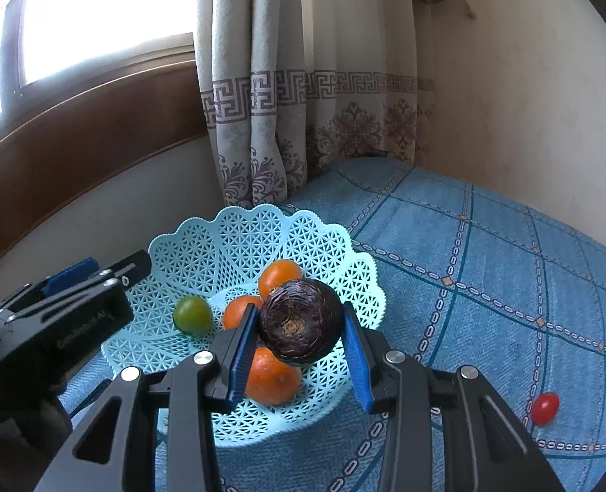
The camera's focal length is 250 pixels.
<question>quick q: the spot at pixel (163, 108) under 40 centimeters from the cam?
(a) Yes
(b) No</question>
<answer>a</answer>
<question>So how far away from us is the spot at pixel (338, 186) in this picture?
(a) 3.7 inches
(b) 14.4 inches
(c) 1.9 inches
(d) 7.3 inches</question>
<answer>b</answer>
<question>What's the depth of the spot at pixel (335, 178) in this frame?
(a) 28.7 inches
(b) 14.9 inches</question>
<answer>b</answer>
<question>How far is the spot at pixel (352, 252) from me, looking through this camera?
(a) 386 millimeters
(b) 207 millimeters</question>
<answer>b</answer>
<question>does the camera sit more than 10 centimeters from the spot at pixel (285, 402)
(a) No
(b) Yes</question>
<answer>b</answer>
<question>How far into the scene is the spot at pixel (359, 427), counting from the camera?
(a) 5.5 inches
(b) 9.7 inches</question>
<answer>a</answer>
